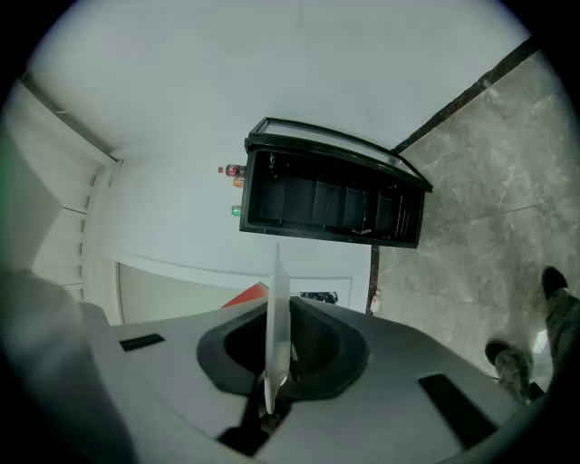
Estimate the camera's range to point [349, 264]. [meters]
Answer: 0.944 meters, roughly.
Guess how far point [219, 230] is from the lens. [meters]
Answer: Approximately 0.824 meters.
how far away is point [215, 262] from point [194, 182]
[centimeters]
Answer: Close to 55.8 centimeters.
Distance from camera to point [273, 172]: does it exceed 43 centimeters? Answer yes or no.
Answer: yes
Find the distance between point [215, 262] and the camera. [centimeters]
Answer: 81.8 centimeters or so.
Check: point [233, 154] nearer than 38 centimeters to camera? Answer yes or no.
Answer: no
